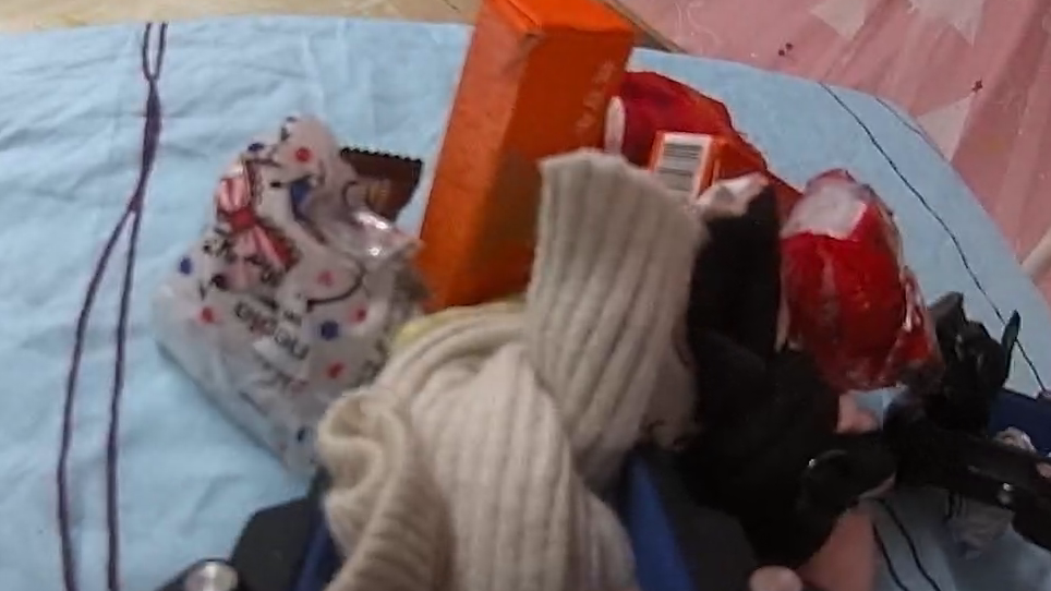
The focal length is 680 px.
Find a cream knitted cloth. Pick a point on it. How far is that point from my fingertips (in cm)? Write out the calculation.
Where the fingertips would meet: at (491, 475), depth ≈ 13.1 cm
Cream knitted cloth: at (484, 577), depth ≈ 9.3 cm
Ahead = object depth - fingertip depth = 9.3 - 13.1 = -3.8 cm
Right of the fingertips ≈ -0.1 cm
Down from the fingertips ≈ 0.6 cm
Straight-line distance = √(ahead² + right² + down²) = √((-3.8)² + (-0.1)² + 0.6²) = 3.8 cm
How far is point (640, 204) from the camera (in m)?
0.104
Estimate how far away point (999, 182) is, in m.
1.059
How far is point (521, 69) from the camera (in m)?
0.117
